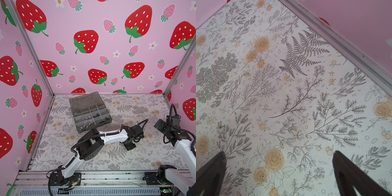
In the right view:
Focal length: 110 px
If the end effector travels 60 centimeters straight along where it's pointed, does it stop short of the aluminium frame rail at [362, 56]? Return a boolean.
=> False
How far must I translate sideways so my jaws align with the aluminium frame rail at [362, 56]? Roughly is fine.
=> Right: 21 centimeters
